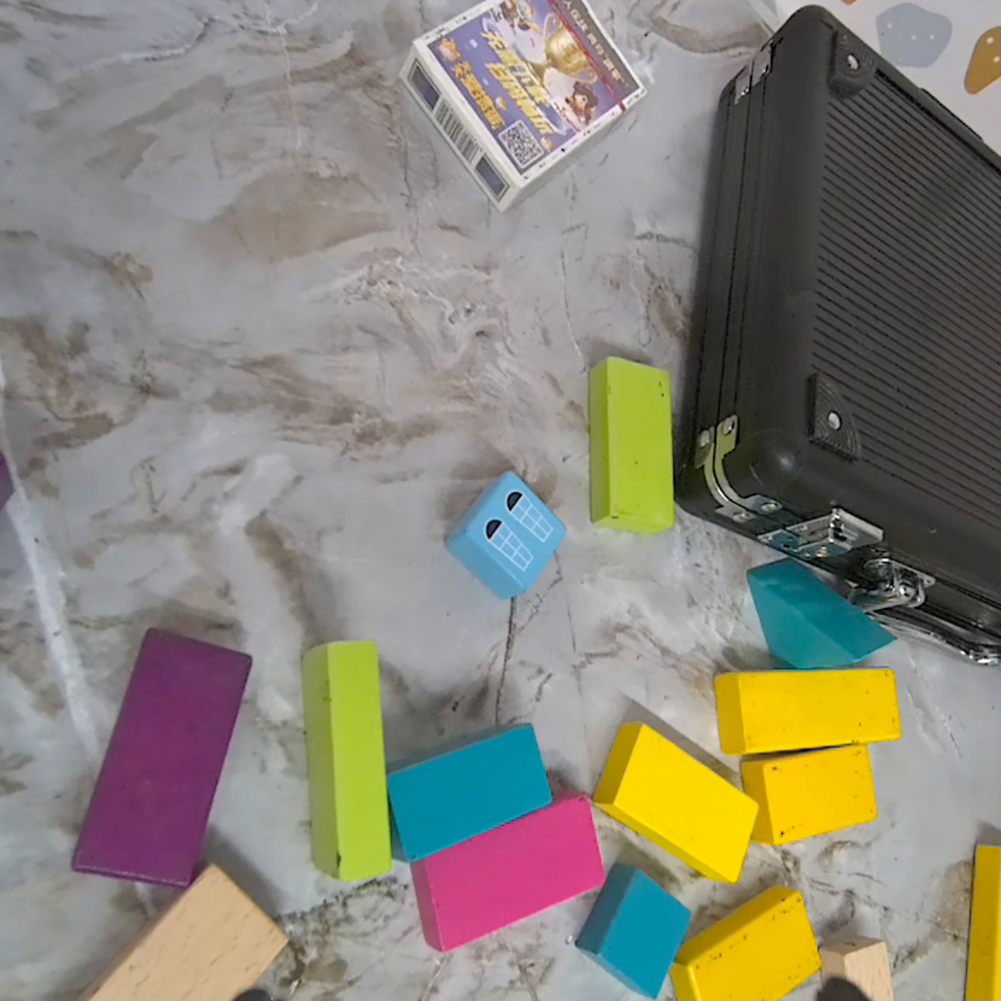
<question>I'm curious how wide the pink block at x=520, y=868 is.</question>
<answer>28 mm</answer>
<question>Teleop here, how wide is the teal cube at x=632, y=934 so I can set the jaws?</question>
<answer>32 mm</answer>
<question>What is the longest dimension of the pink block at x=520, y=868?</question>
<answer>61 mm</answer>
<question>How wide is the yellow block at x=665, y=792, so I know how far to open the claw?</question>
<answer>32 mm</answer>
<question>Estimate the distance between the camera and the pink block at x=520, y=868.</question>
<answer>257 mm</answer>
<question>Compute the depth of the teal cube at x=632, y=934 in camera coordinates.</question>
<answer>272 mm</answer>
